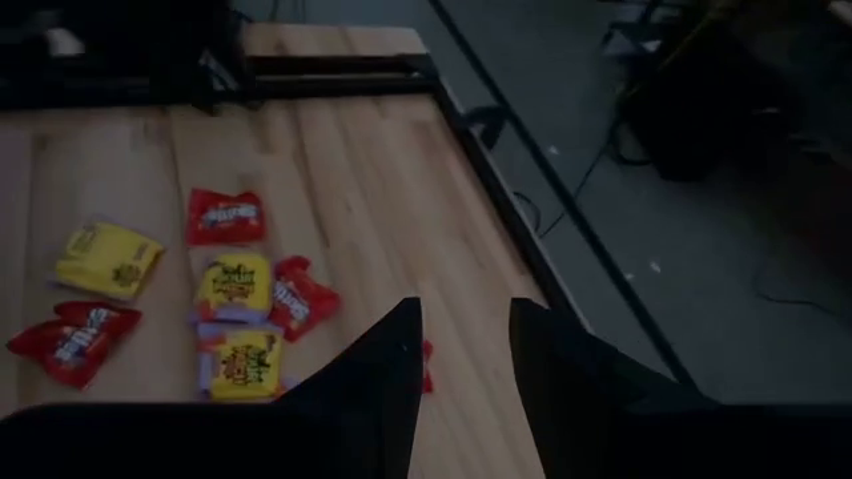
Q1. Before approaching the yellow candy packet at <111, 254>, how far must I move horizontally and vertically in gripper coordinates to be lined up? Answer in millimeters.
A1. Aligning the claw with the yellow candy packet at <111, 254> in the tool frame takes 322 mm to the left and 103 mm down.

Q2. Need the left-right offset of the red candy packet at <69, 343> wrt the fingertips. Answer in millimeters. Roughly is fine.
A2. Roughly 317 mm to the left for the red candy packet at <69, 343>.

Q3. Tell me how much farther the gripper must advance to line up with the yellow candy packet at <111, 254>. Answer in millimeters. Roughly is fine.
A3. 291 mm more.

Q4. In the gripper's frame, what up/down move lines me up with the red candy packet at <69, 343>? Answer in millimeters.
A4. The up/down move of the end effector in its own frame that lines it up with the red candy packet at <69, 343> is 153 mm down.

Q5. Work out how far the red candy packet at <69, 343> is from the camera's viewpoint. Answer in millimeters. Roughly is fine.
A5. Estimated at 364 mm.

